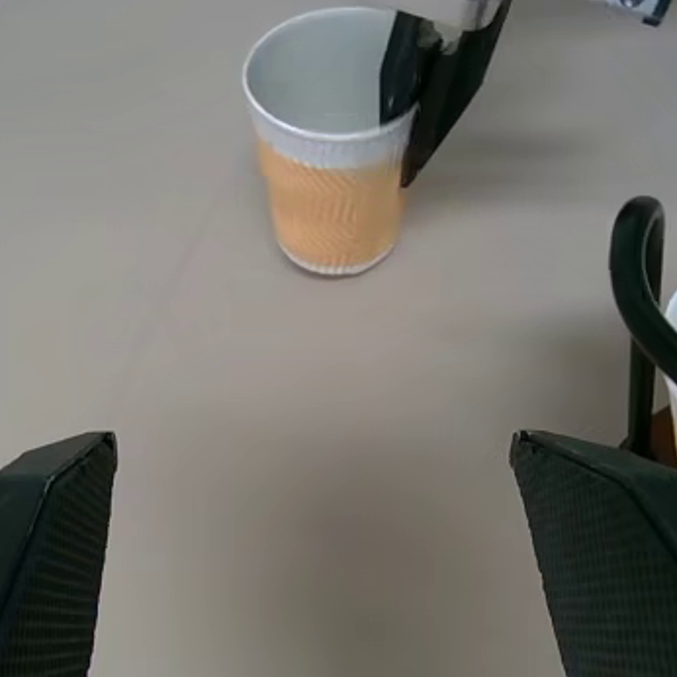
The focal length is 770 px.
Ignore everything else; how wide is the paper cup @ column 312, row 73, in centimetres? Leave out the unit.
6.0
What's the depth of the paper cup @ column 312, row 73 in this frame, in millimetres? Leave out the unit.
323
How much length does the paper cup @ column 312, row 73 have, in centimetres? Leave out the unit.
10.7
